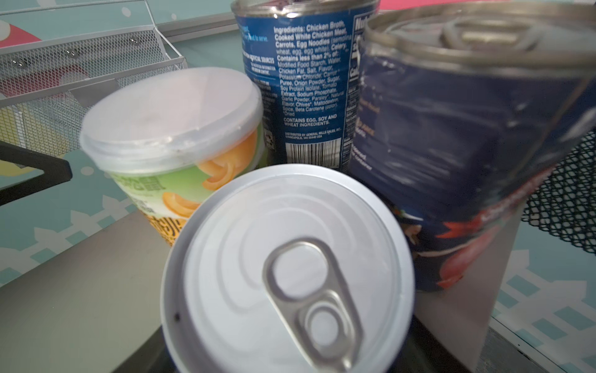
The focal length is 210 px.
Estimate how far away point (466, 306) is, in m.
0.106
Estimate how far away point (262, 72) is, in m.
0.116
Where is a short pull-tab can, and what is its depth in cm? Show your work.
Location: (296, 314)
Opposite edges: (283, 321), (349, 293)
Apparent span = sqrt((349 - 283)^2 + (321 - 293)^2) = 72 px
Physical span: about 1.8 cm
Distance from the camera = focal length * physical span / apparent span = 210 * 1.8 / 72 = 5.2 cm
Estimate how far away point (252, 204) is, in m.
0.082
